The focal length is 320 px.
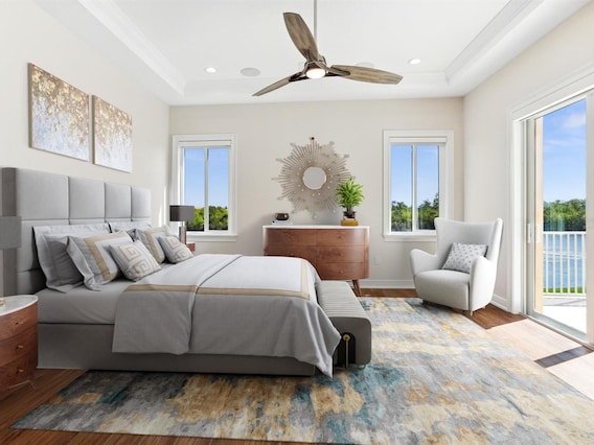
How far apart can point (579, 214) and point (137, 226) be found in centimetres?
418

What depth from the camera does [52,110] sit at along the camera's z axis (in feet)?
8.46

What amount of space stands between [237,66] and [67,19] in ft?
5.83

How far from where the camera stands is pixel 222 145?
4875mm

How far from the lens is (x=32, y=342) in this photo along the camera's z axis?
1.83 meters

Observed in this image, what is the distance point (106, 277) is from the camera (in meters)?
2.28

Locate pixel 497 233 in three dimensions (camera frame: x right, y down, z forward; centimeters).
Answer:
(215, 12, 356)

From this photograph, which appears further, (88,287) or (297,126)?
(297,126)

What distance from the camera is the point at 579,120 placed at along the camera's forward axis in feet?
9.58

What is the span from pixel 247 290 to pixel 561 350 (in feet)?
8.31

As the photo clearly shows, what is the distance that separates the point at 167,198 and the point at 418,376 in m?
4.07

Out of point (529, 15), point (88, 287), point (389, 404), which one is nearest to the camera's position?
point (389, 404)

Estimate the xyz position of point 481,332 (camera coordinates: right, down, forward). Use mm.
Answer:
(1658, 993, 2973)

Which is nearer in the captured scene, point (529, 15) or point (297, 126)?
point (529, 15)

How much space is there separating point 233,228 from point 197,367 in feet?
9.63

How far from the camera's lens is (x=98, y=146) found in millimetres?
3144

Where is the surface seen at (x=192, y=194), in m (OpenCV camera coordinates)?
(-1.63, -0.43, 5.02)

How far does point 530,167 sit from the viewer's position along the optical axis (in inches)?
139

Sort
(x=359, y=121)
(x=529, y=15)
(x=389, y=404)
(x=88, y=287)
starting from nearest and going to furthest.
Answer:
1. (x=389, y=404)
2. (x=88, y=287)
3. (x=529, y=15)
4. (x=359, y=121)

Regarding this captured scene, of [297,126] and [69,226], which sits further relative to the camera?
[297,126]

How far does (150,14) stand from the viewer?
9.35 ft

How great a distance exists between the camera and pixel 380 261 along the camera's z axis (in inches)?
188

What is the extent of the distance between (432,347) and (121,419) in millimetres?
2205
